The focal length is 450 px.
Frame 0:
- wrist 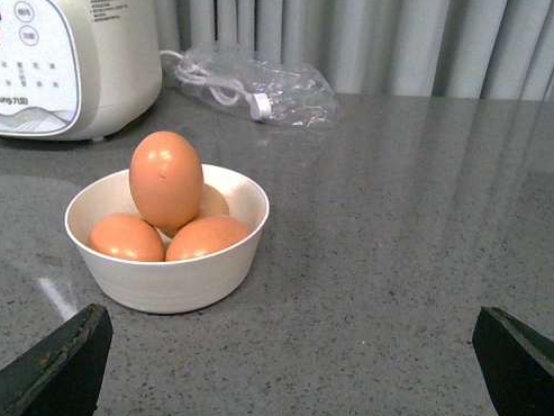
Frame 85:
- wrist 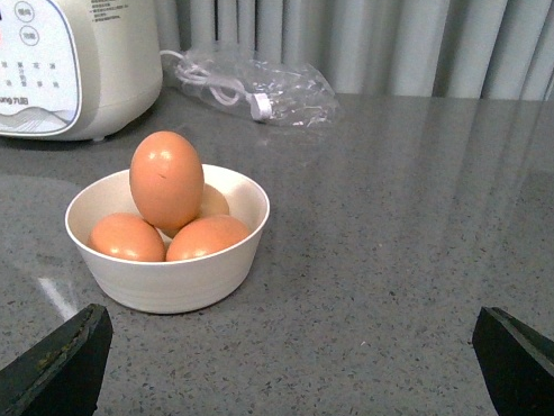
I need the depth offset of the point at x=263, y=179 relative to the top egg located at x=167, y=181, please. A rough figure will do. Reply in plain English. About 169 mm.
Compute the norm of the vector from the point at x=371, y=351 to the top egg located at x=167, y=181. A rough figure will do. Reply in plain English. They're about 141 mm apart.
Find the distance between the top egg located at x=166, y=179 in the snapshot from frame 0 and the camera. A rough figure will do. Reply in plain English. 240 mm from the camera.
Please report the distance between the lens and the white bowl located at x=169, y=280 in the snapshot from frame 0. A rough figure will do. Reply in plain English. It's 222 mm away.
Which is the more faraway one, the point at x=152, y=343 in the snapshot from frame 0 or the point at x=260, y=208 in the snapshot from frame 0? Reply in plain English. The point at x=260, y=208 in the snapshot from frame 0 sits farther back.
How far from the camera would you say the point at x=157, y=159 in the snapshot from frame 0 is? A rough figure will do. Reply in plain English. The camera is 241 mm from the point at x=157, y=159 in the snapshot from frame 0.
